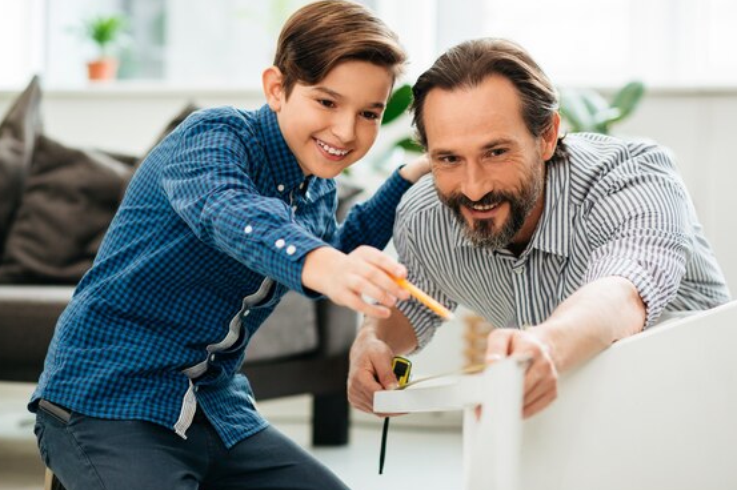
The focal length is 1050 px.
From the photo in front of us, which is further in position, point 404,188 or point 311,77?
point 404,188

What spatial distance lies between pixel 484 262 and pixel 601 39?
2.06 m

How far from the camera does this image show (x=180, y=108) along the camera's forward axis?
11.9 feet

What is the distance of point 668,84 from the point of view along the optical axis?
10.2ft

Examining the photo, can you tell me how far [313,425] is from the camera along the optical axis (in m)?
2.85

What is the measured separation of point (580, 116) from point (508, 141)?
1.24 m

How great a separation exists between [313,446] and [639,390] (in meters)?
1.89

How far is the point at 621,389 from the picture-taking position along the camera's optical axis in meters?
1.04

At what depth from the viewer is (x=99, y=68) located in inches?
150

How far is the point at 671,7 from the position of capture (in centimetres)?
332

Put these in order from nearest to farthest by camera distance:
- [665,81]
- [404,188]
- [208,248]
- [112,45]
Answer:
1. [208,248]
2. [404,188]
3. [665,81]
4. [112,45]

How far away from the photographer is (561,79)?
333 cm

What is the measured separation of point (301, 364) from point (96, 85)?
1.56 m

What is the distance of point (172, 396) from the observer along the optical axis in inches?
54.2

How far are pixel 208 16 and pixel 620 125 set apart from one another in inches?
65.2

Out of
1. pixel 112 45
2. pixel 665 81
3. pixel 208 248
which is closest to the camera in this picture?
pixel 208 248

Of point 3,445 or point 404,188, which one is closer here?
point 404,188

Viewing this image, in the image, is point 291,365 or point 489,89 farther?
point 291,365

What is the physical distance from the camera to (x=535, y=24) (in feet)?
11.5

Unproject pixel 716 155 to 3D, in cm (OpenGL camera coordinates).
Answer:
(101, 26, -303)

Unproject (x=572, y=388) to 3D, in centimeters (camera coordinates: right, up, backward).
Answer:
(20, -14, -103)

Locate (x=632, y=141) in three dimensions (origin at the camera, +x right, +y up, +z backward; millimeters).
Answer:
(405, 159, -1608)

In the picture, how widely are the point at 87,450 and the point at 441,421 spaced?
6.57 feet
